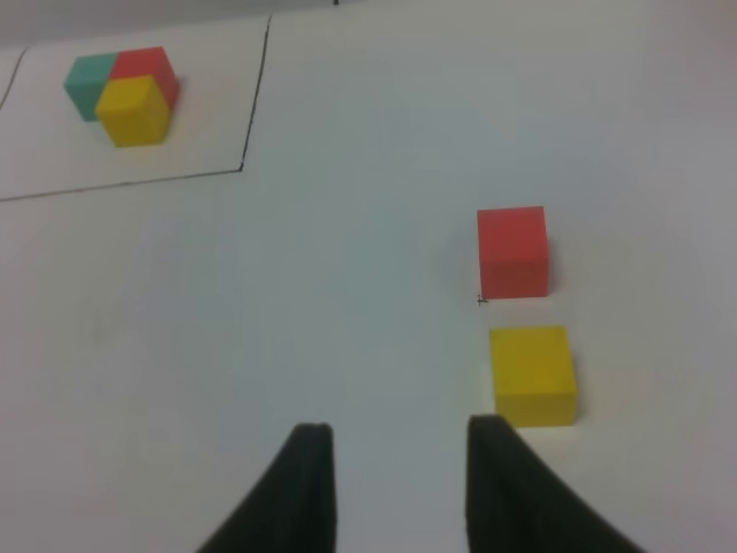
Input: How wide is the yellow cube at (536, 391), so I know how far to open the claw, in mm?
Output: 40mm.
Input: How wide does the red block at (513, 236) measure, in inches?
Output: 1.5in.
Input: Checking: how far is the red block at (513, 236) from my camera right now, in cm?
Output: 41.4cm.
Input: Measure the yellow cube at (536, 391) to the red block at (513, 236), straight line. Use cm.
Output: 10.1cm.
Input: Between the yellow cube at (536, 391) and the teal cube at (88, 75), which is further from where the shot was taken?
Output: The teal cube.
